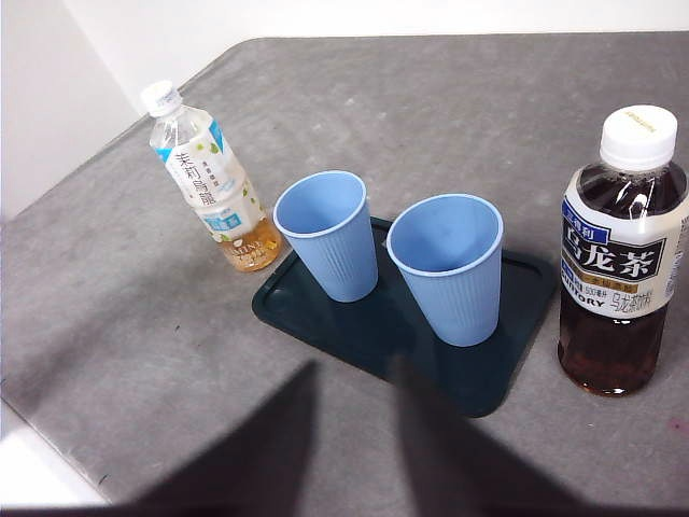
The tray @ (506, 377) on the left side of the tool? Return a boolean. false
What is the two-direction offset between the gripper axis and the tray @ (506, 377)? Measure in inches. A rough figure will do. 5 inches right, 6 inches down.
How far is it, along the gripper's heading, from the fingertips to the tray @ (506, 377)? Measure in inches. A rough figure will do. 8 inches forward.
